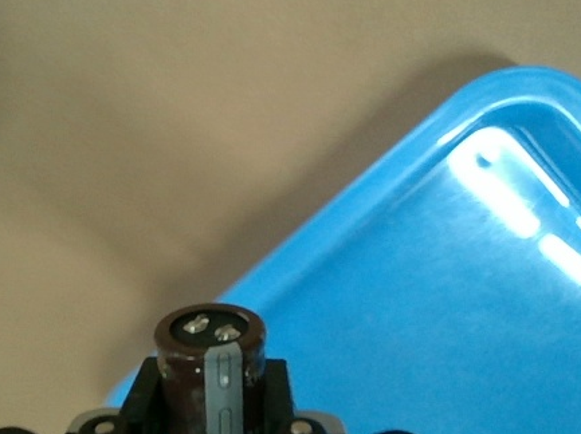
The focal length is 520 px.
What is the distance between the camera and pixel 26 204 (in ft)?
0.808

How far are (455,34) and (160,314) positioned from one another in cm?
18.9

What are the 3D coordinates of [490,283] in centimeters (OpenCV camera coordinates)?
(9.1, 3.0, 24.7)

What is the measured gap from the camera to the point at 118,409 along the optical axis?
0.128m

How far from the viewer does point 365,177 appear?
0.209 meters

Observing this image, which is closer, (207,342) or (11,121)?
(207,342)

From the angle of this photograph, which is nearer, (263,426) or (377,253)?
(263,426)

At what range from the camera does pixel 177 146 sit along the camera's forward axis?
0.238 meters

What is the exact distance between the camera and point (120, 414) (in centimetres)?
12.5

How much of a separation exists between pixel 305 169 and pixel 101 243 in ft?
0.350

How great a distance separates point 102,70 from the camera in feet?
0.751

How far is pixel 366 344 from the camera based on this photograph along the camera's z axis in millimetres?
257

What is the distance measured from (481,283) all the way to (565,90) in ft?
0.305

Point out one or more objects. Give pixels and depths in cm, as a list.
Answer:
- dark brown capacitor (211,418): 13.0 cm

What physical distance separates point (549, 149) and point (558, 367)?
0.107m

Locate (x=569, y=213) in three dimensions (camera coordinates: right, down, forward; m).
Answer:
(0.122, -0.002, 0.238)

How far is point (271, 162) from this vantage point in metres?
0.239

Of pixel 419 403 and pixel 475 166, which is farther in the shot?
pixel 419 403
